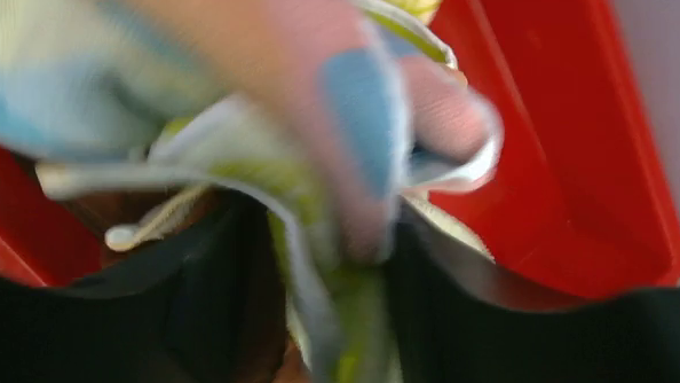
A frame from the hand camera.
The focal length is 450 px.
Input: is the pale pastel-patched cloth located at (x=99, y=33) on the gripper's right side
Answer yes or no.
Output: no
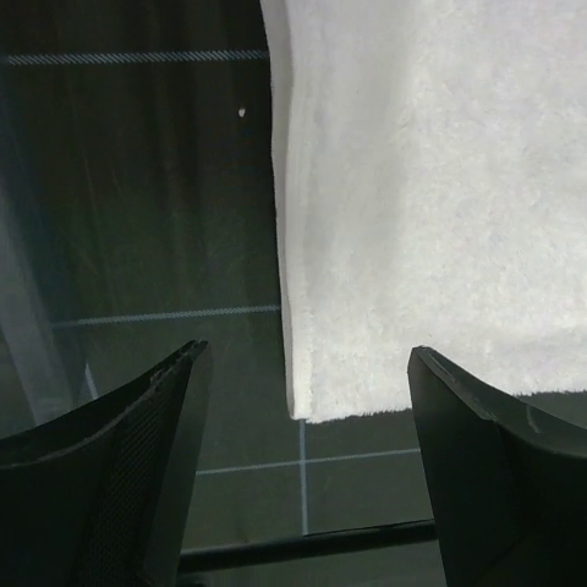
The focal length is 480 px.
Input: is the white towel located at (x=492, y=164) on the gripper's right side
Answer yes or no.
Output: yes
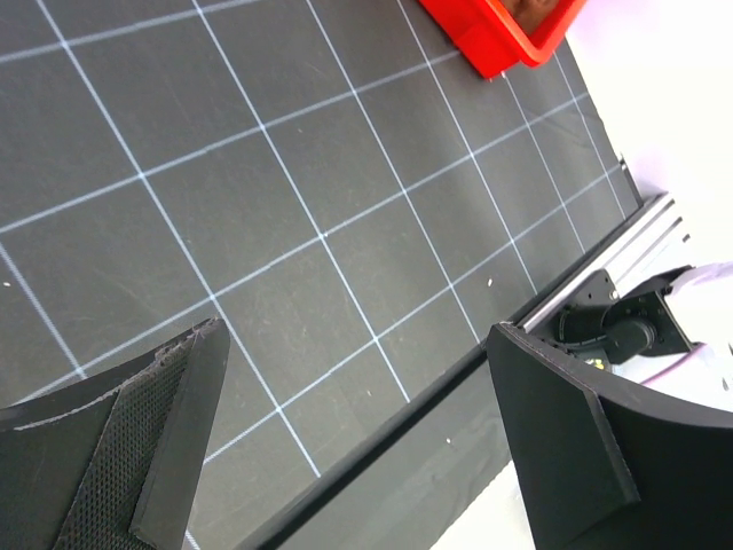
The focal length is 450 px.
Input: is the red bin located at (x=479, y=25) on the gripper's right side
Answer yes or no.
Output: yes
